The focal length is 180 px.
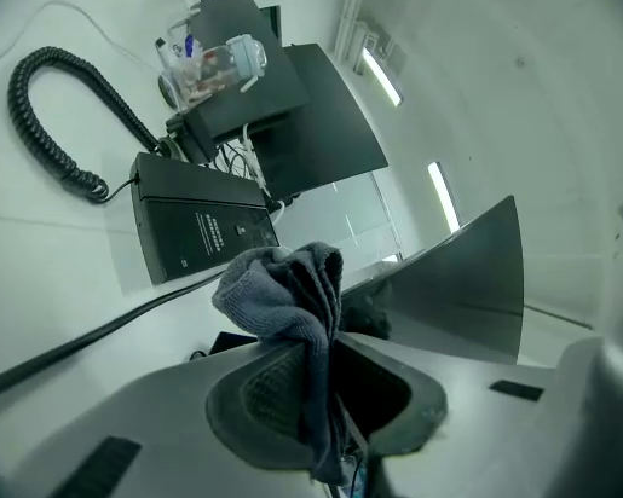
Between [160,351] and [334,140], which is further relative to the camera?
[334,140]

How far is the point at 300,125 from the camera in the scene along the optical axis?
1.468 ft

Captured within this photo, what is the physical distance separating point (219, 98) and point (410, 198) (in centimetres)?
303.8

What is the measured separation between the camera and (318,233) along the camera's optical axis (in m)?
2.611

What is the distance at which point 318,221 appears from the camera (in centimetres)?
261.3

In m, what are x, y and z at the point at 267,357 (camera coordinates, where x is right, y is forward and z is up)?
(-0.020, 0.077, -0.050)

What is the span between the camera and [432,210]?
2.708m

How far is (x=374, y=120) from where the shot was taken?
101.16 inches

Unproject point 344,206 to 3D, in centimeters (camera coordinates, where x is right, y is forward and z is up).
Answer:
(48.2, 262.3, 63.7)

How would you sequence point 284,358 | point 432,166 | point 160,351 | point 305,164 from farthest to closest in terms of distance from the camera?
point 432,166 → point 305,164 → point 160,351 → point 284,358

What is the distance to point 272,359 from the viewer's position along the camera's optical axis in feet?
0.250

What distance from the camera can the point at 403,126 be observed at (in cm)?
259.2

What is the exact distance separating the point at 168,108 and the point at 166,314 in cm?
30.5

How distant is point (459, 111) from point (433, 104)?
497mm

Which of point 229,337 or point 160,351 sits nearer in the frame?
point 160,351

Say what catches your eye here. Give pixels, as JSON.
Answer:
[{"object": "cloth", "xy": [287, 294]}]

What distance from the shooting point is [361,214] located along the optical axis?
263.6 centimetres

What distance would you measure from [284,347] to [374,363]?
0.138ft
